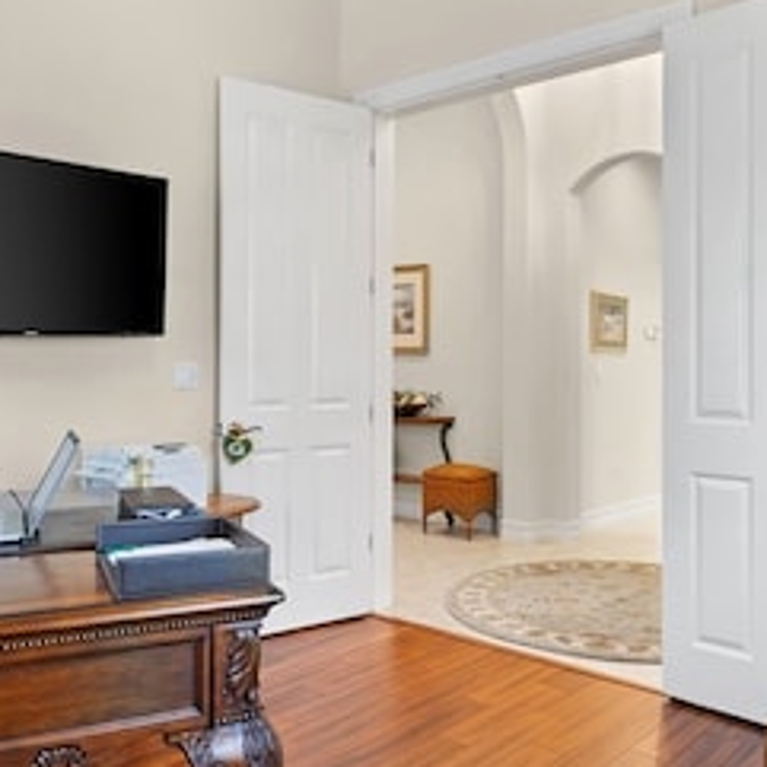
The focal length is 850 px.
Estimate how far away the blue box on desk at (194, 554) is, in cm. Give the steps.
Edge pixels: (96, 563), (270, 550)
True span ≈ 31.1 cm
Span in pixels = sqrt((270 - 96)^2 + (563 - 550)^2) = 174 px
Depth = focal length * true span / span in pixels = 850 * 31.1 / 174 = 151.9 cm
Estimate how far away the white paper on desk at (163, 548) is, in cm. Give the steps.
Edge pixels: (106, 554), (233, 542)
True span ≈ 23.5 cm
Span in pixels = sqrt((233 - 106)^2 + (554 - 542)^2) = 128 px
Depth = focal length * true span / span in pixels = 850 * 23.5 / 128 = 156.1 cm
